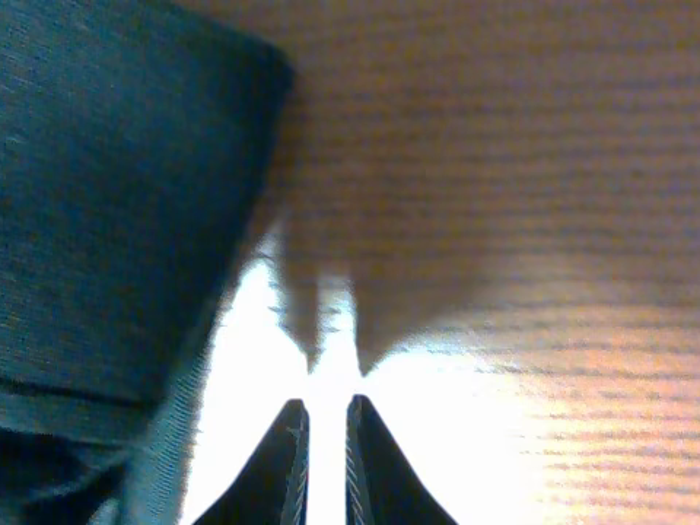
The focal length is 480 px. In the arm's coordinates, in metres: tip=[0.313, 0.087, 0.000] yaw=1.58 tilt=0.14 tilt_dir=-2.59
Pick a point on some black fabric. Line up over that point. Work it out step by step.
Black fabric: at (72, 115)
Going straight down, the gripper lands at: (331, 397)
Offset right in the image ≈ -0.049 m
Offset up in the image ≈ 0.061 m
Image right, in the arm's axes = (cos(yaw), sin(yaw)) = (cos(1.58), sin(1.58)) = (-0.009, 1.000)
Image up, in the arm's axes = (-sin(yaw), cos(yaw)) = (-1.000, -0.009)
Move = offset right × image right + offset up × image up = -0.049 × (-0.009, 1.000) + 0.061 × (-1.000, -0.009) = (-0.061, -0.050) m
Goal = tip + move = (0.313, 0.087) + (-0.061, -0.050) = (0.252, 0.037) m
Length of the move = √((-0.061)² + (-0.050)²) = 0.079 m
Lined up to begin with (within 0.02 m)? 0.079 ≥ 0.02, so no
